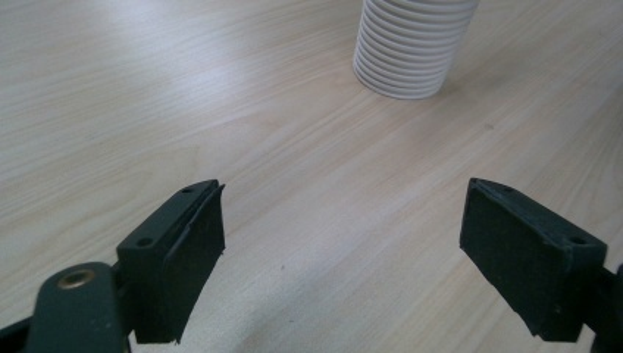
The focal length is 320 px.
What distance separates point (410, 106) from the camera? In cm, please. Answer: 23 cm
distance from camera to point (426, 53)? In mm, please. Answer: 209 mm
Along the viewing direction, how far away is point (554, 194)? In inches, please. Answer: 8 in
